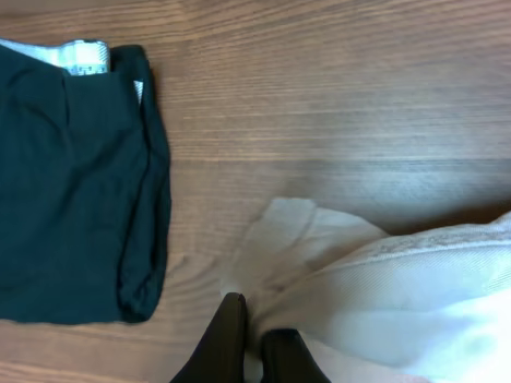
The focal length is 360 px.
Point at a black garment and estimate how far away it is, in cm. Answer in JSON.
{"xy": [38, 192], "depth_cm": 32.7}
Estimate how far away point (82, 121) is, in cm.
30.9
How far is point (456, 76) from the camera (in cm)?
29.7
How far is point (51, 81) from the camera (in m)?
0.329
